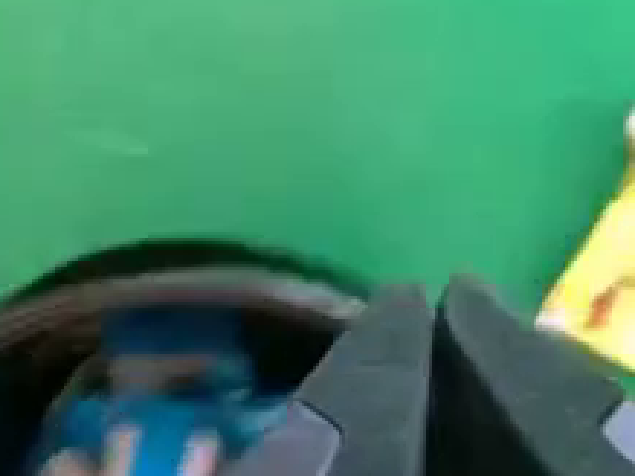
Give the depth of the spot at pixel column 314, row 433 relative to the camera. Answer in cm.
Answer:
6.9 centimetres from the camera.
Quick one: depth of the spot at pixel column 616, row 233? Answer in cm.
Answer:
About 26.0 centimetres.
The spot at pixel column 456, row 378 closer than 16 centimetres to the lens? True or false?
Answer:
true
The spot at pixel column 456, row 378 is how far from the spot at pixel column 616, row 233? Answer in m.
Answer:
Approximately 0.189 metres.
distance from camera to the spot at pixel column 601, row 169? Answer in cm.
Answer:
26.9 centimetres, roughly.
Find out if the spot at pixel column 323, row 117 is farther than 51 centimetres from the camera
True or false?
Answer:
false
